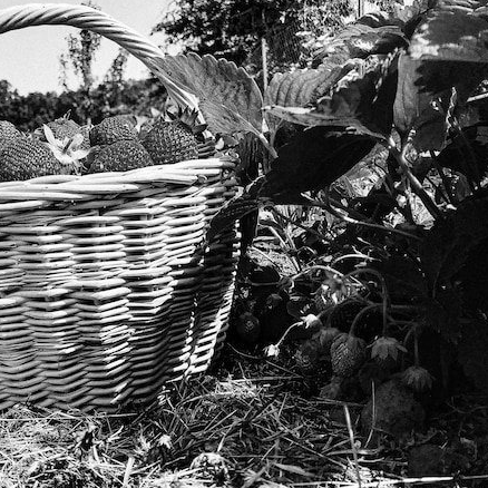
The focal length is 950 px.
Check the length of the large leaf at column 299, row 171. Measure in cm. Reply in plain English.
11.5 cm or so.
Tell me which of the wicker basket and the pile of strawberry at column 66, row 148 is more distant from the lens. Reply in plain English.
Probably the pile of strawberry.
